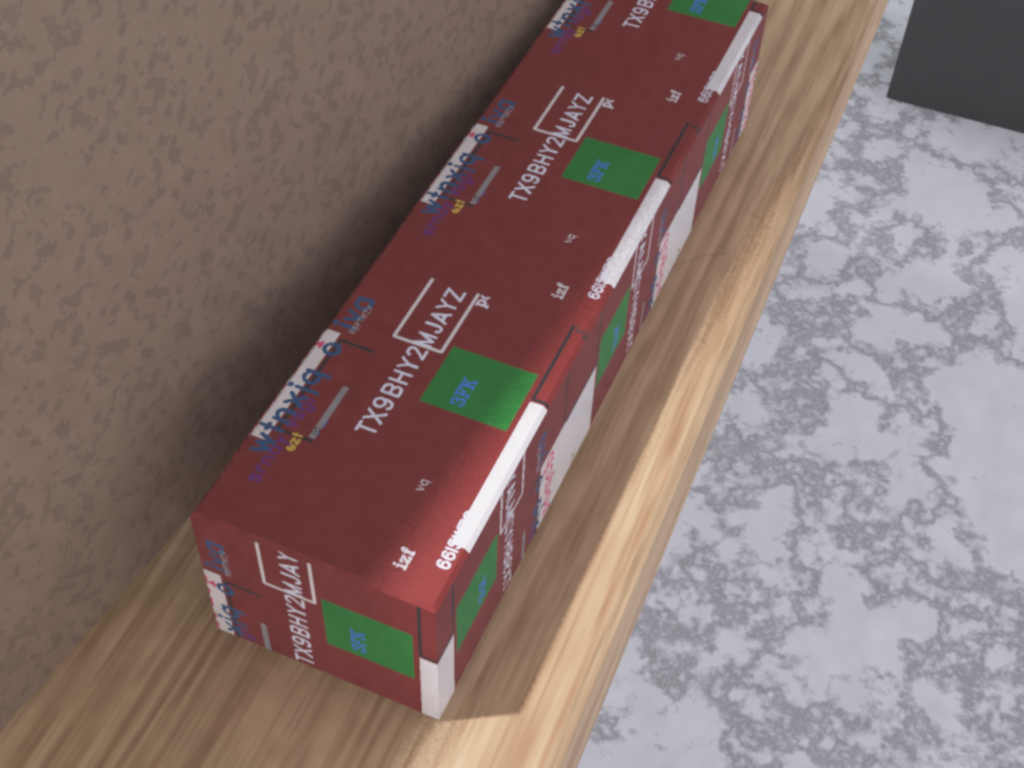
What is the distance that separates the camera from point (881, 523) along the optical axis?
4.017 ft

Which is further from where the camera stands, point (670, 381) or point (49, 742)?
point (670, 381)

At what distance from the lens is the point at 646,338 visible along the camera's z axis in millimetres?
299

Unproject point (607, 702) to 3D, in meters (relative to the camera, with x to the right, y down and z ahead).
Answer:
(0.077, 0.257, 1.100)

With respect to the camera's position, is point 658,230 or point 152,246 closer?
point 152,246

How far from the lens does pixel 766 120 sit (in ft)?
1.152

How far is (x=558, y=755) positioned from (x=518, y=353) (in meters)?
0.071

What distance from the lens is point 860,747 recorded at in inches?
42.54

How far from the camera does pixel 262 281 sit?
255 millimetres

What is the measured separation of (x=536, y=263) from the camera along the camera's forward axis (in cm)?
26.1

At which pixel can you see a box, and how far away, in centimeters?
(478, 352), 24.6 centimeters

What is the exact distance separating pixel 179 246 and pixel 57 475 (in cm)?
4.2

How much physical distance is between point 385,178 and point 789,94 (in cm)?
12.9

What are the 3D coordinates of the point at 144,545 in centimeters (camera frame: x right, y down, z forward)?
(-6.8, 3.0, 25.4)

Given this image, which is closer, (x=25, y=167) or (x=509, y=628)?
(x=25, y=167)

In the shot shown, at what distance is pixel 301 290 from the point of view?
0.885 ft

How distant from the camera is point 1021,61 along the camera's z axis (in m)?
1.532

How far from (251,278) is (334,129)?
3.3cm
